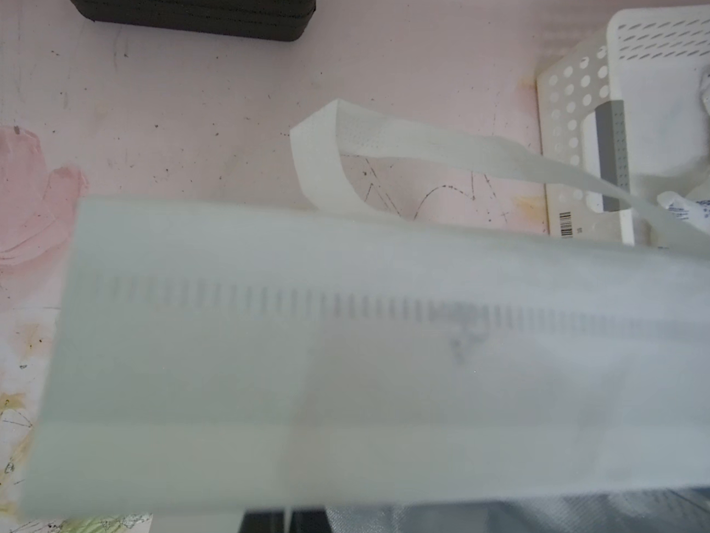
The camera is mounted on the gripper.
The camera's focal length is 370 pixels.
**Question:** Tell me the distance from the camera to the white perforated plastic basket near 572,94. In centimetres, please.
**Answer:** Around 37.5 centimetres.

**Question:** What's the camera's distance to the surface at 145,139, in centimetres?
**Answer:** Around 28.5 centimetres.

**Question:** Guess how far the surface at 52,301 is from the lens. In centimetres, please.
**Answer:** Around 25.9 centimetres.

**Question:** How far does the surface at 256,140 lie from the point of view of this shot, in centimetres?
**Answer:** Around 31.8 centimetres.

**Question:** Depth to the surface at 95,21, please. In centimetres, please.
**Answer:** Around 27.1 centimetres.

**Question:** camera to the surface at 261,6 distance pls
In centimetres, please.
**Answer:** Around 27.5 centimetres.

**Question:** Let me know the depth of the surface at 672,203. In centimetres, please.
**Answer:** Around 42.8 centimetres.

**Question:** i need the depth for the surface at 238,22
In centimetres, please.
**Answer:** Around 28.7 centimetres.

